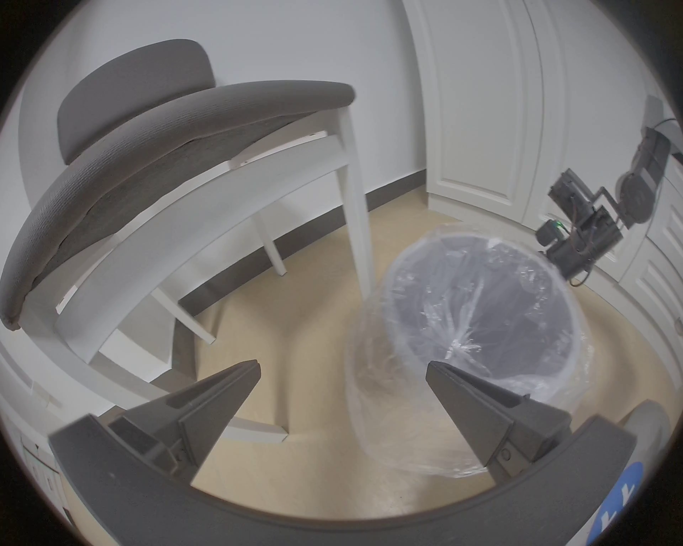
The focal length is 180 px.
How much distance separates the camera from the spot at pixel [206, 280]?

56.5cm

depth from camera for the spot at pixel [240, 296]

60.9cm

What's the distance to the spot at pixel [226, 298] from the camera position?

61.6cm

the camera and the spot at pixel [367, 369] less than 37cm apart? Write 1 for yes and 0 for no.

1

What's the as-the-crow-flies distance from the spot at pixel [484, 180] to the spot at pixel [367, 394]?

70.6cm

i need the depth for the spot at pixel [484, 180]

47.6cm

